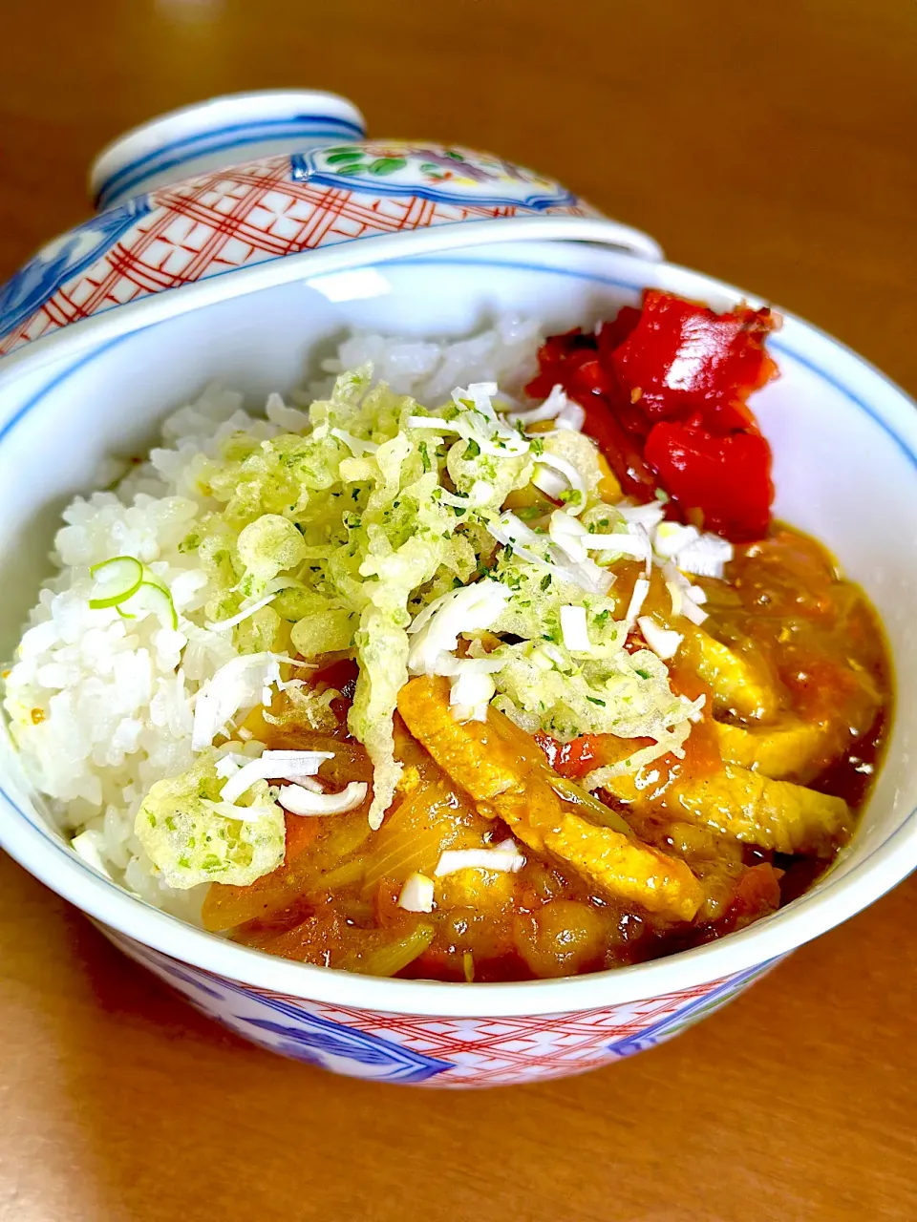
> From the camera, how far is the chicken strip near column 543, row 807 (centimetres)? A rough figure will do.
23 cm or so.
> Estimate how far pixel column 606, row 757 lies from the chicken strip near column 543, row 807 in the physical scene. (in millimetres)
Estimated: 17 mm.
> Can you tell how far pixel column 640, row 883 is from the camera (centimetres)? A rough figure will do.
The camera is 23 cm from pixel column 640, row 883.
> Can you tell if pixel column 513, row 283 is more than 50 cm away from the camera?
Nope.
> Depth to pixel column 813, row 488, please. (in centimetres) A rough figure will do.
Estimated at 28 cm.
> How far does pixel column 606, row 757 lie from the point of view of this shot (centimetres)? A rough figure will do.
24 cm.
